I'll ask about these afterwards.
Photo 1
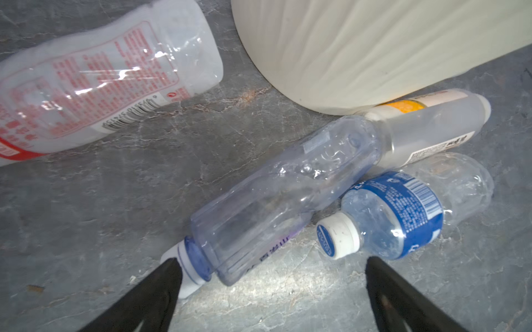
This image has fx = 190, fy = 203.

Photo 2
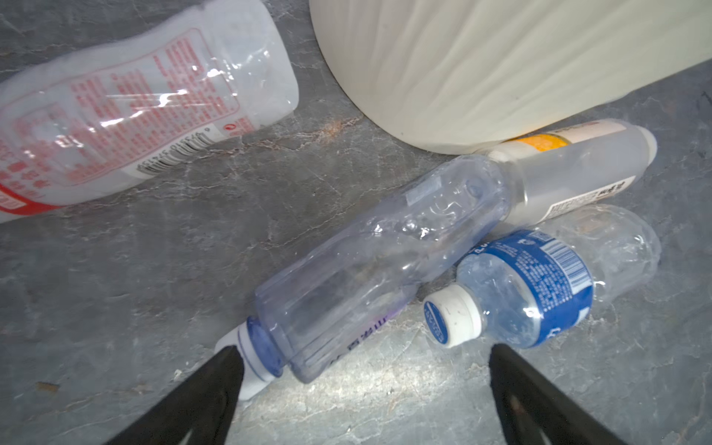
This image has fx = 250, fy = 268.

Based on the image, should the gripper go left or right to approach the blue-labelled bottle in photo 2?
right
